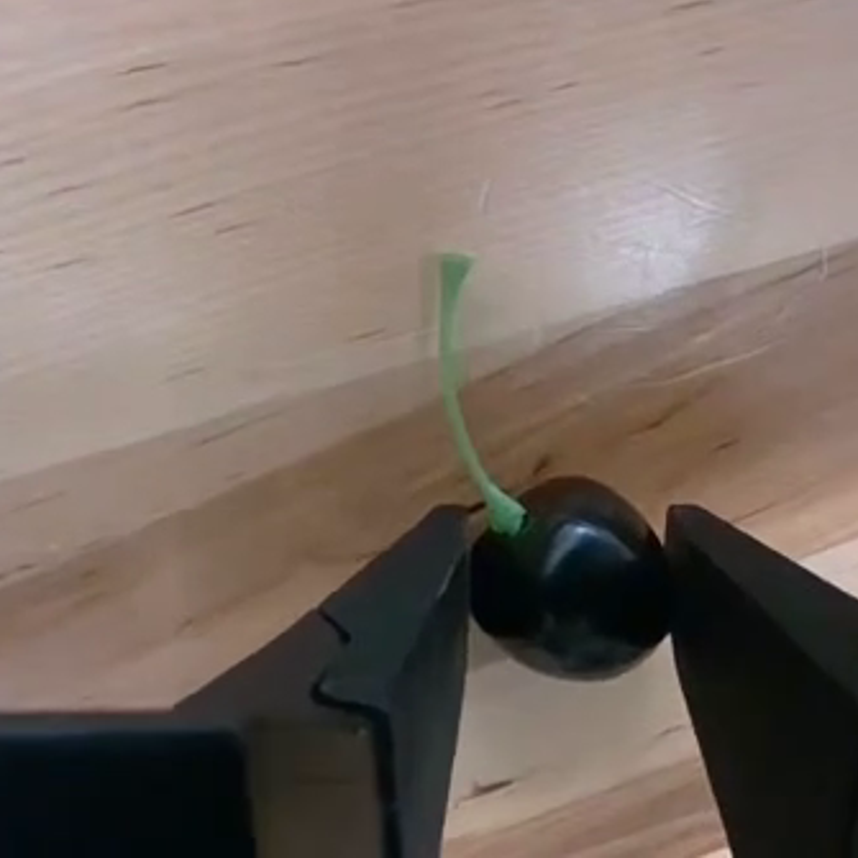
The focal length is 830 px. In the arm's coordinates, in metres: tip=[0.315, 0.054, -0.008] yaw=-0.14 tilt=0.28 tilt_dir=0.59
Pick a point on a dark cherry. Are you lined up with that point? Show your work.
Dark cherry: pixel (567, 574)
Spot straight below the gripper: (581, 549)
Error right in the picture ≈ -0.004 m
Error up in the picture ≈ 0.000 m
Picture right, in the arm's axes = (cos(yaw), sin(yaw)) = (cos(-0.14), sin(-0.14)) = (0.990, -0.140)
Picture up, in the arm's axes = (-sin(yaw), cos(yaw)) = (0.140, 0.990)
Move = error right * picture right + error up * picture up = -0.004 * (0.990, -0.140) + 0.000 * (0.140, 0.990) = (-0.004, 0.001) m
New position = tip + move = (0.315, 0.054) + (-0.004, 0.001) = (0.311, 0.055) m
Length of the move = sqrt((-0.004)^2 + 0.001^2) = 0.004 m
Lined up (within 0.02 m)? 0.004 < 0.02, so yes
